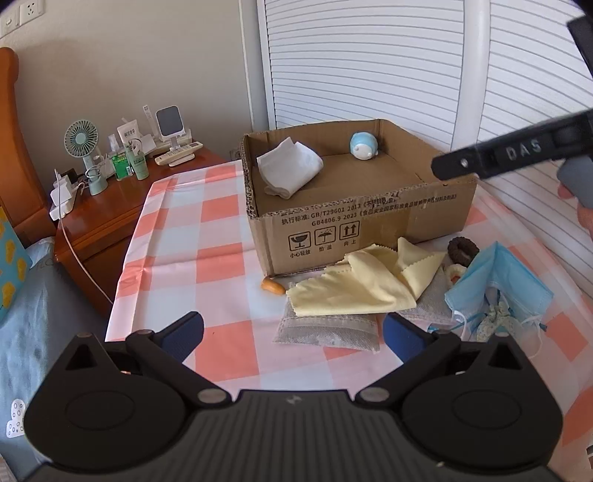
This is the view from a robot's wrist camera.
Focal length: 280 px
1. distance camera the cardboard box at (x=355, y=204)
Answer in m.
0.240m
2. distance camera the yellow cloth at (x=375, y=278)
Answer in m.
0.236m
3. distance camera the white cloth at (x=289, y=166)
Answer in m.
0.374m
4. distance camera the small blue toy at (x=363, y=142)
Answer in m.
0.414m
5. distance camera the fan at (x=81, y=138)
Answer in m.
0.524m
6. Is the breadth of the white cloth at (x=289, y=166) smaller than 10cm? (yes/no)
Yes
